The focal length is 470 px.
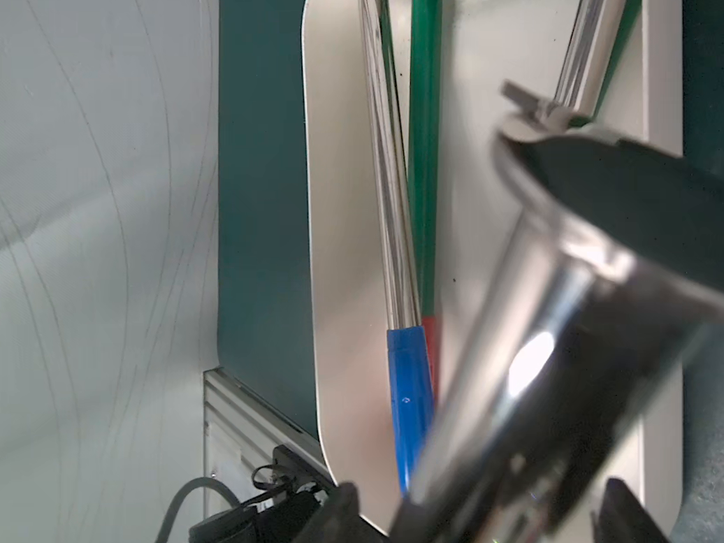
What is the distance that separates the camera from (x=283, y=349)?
1.891ft

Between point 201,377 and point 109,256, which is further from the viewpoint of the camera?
point 201,377

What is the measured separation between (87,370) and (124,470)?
14.1cm

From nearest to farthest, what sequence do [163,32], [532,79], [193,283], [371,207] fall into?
[532,79]
[371,207]
[163,32]
[193,283]

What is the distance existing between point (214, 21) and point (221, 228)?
0.250 meters

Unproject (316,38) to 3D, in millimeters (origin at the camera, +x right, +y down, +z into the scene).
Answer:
(-29, -154, 340)

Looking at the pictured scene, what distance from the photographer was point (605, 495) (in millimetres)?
84

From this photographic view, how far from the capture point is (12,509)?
644 mm

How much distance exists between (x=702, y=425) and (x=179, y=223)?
0.620 meters

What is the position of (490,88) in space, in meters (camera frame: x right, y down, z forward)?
(0.091, -0.119, 0.311)

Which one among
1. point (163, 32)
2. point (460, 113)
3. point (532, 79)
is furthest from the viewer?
point (163, 32)

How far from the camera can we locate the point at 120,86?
0.609m

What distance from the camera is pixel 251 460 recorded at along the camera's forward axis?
65.4 cm

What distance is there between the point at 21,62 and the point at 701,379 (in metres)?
0.667

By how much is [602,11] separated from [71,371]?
661 mm

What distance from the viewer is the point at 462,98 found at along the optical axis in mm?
329

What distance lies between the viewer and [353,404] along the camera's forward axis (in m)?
0.378

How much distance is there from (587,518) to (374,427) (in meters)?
0.169

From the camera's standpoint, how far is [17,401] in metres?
0.624

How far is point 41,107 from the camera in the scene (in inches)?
22.66

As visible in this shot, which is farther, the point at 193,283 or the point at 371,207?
the point at 193,283

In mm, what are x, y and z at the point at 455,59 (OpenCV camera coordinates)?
(69, -145, 330)

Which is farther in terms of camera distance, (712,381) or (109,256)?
(109,256)
